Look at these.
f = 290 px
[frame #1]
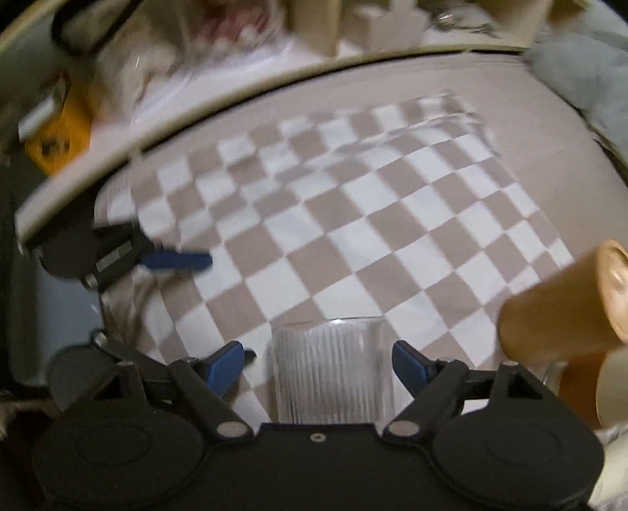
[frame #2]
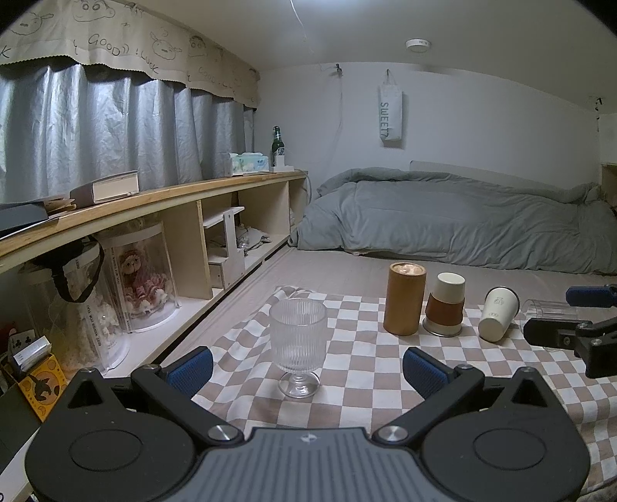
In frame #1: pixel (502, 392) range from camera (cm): 6.5
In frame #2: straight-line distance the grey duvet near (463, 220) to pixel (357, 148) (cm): 68.4
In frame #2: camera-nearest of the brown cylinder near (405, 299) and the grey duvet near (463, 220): brown cylinder
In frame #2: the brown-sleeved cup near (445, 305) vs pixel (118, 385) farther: brown-sleeved cup near (445, 305)
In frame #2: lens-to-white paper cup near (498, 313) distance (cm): 45.3
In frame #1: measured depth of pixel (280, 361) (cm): 17.0
